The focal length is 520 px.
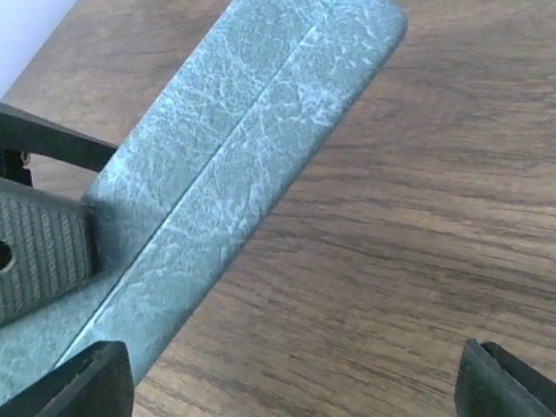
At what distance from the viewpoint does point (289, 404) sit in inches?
7.53

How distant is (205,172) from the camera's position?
109 mm

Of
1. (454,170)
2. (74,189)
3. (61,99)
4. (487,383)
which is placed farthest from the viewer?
(61,99)

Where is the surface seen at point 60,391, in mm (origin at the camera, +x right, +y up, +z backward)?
(-31, -26, -75)

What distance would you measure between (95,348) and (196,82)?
0.055 meters

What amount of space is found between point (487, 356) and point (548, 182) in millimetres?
113

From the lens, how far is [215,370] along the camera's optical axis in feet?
0.722

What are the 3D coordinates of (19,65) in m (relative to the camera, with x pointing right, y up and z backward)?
(-0.357, 0.197, -0.706)

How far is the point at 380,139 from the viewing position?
0.233 metres

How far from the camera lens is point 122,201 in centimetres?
10.8

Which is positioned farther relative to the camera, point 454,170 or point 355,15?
point 454,170

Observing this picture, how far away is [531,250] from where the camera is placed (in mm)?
169

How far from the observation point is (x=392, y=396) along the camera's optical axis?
6.73 inches

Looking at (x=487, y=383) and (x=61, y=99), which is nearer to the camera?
(x=487, y=383)

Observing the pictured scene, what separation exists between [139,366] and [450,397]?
0.098 meters

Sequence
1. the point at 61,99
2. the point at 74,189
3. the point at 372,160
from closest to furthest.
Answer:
the point at 372,160 < the point at 74,189 < the point at 61,99

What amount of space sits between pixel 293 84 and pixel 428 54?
159mm

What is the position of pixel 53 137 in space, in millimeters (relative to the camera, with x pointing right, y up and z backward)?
(-73, 23, -168)

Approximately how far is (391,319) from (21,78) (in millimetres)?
610

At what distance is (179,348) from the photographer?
23.8cm

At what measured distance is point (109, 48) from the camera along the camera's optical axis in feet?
1.675

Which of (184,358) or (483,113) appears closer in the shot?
(483,113)

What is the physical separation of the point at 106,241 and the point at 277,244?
0.436ft
